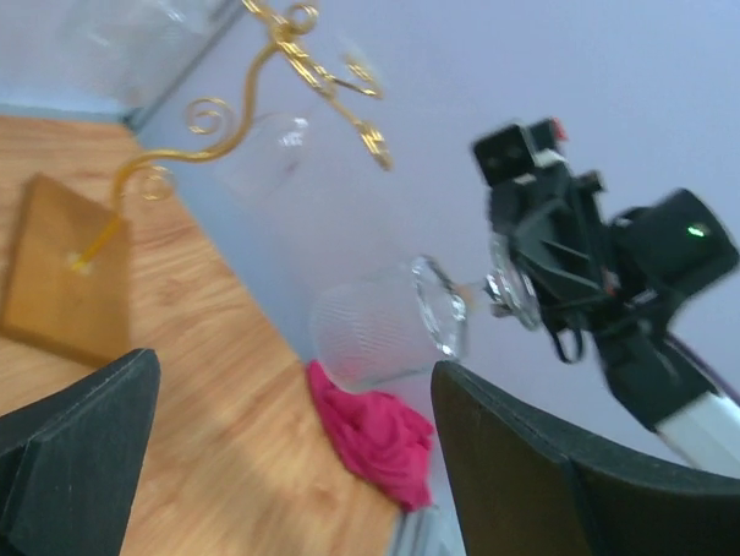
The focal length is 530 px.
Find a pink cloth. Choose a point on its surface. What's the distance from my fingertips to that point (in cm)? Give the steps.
Where the fingertips would meet: pixel (291, 365), depth ≈ 14.9 cm
Pink cloth: pixel (381, 434), depth ≈ 74.1 cm
Forward = object depth − fingertip depth = 74.1 − 14.9 = 59.2 cm
Right of the fingertips ≈ 12.2 cm
Down from the fingertips ≈ 17.0 cm
Straight-line distance = √(forward² + right² + down²) = √(59.2² + 12.2² + 17.0²) = 62.8 cm
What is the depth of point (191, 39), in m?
0.785
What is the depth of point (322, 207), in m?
0.800
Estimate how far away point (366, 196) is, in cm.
77.3
